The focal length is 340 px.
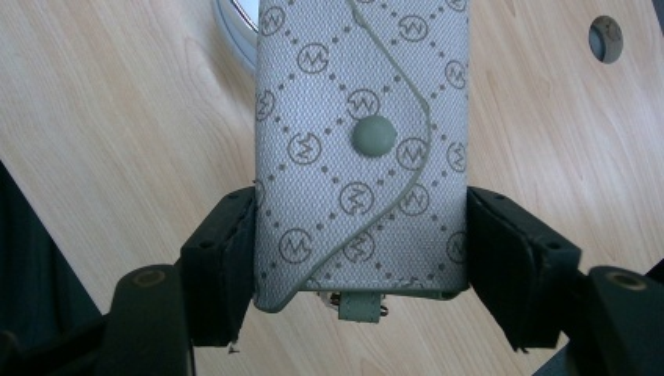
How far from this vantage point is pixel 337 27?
81mm

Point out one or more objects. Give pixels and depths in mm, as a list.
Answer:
- grey patterned key pouch (360,148): 79 mm

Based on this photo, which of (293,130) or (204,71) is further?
(204,71)

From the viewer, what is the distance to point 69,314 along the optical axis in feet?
0.720

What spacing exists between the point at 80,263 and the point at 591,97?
0.463 meters

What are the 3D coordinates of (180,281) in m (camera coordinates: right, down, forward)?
(-0.029, 0.018, 0.065)

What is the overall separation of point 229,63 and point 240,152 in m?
0.064

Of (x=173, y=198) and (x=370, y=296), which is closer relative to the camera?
(x=370, y=296)

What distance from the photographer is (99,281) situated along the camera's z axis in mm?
217

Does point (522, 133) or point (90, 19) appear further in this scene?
point (522, 133)

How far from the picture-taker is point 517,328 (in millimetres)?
70

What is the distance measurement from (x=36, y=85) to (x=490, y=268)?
267 millimetres

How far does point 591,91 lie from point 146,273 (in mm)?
423

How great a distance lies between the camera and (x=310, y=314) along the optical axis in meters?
0.257

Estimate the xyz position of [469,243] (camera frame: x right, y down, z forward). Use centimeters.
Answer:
(3.5, 1.4, 8.6)

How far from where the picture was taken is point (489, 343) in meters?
0.307

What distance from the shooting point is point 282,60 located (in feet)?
0.264

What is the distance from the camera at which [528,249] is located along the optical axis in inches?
2.61
